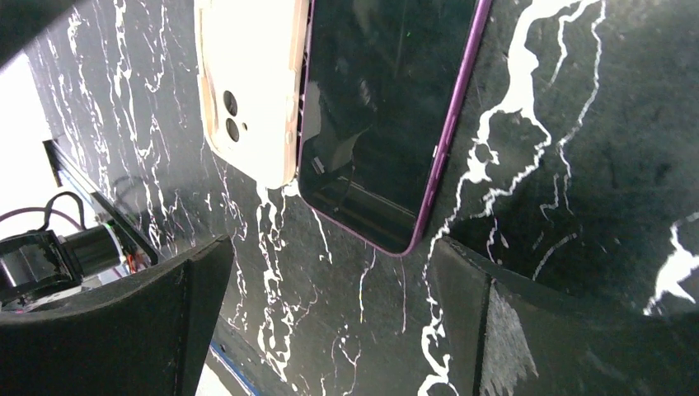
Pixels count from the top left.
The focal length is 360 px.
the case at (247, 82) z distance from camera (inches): 7.7
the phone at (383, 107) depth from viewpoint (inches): 5.7
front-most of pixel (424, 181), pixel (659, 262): pixel (659, 262)
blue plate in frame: False
